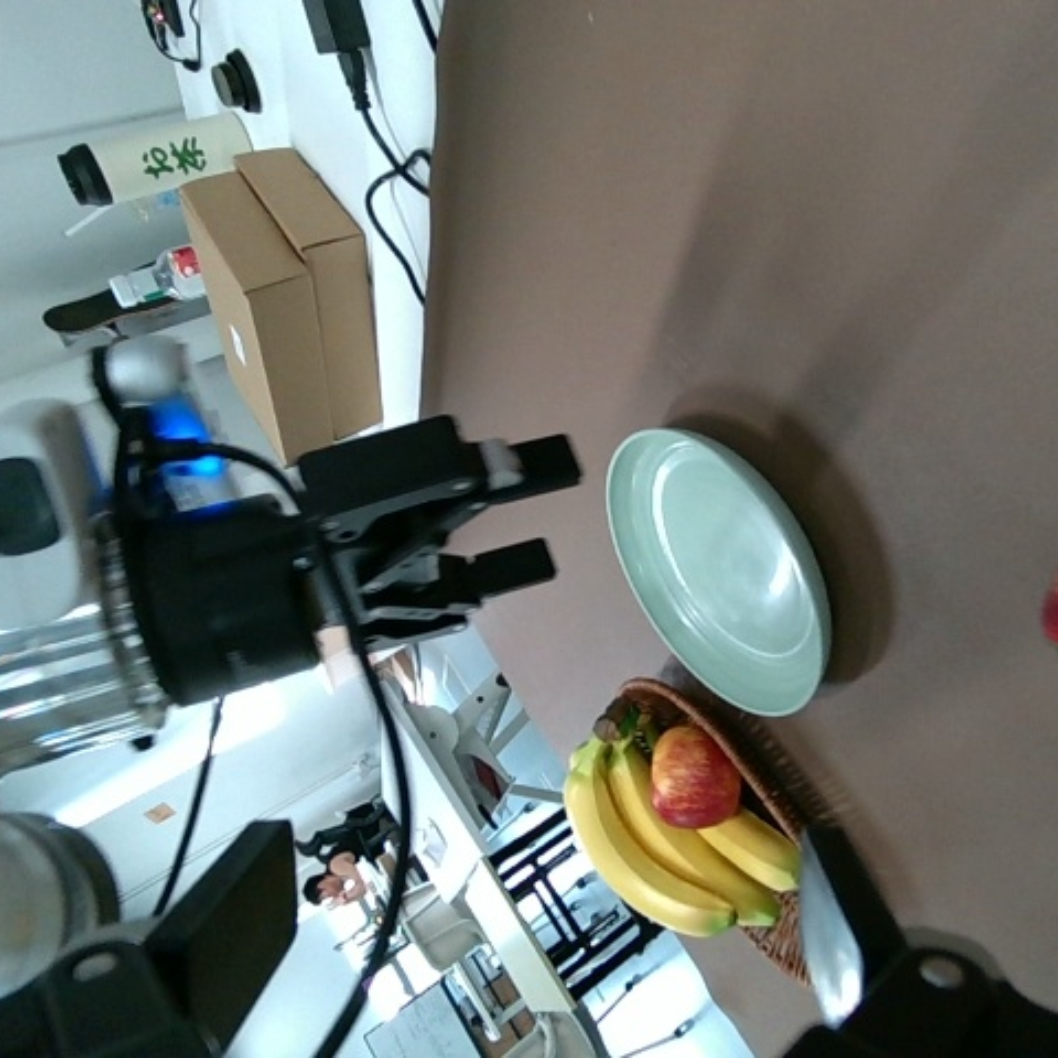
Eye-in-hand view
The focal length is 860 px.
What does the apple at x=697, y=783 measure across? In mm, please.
Close to 62 mm.

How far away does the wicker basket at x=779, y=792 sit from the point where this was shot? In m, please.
The depth is 0.60 m.

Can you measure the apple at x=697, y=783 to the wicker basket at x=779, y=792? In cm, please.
About 6 cm.

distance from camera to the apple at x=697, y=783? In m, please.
It's about 0.60 m away.

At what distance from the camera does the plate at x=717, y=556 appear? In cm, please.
Around 53 cm.

